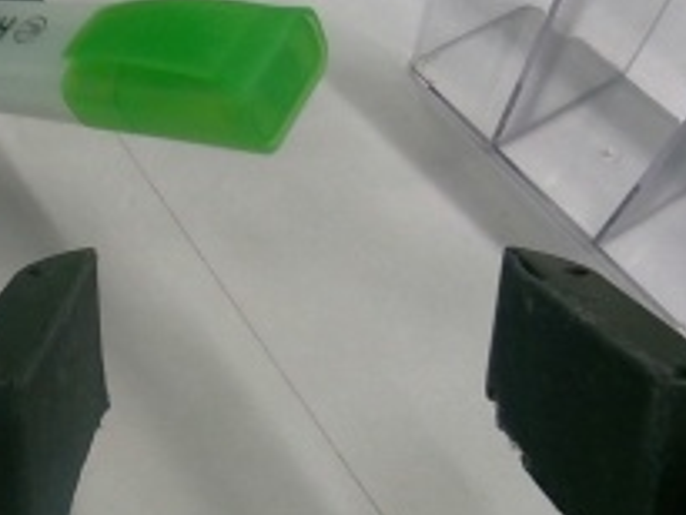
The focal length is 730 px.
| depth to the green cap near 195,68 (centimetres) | 10.7 |
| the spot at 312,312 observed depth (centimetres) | 19.5 |
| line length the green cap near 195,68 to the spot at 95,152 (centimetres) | 12.1 |
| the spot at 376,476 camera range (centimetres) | 17.5 |
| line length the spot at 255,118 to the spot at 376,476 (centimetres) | 10.1 |
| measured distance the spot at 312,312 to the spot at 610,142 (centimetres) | 10.6 |
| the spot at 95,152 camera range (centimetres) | 21.5 |
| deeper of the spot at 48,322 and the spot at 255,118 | spot at 255,118 |
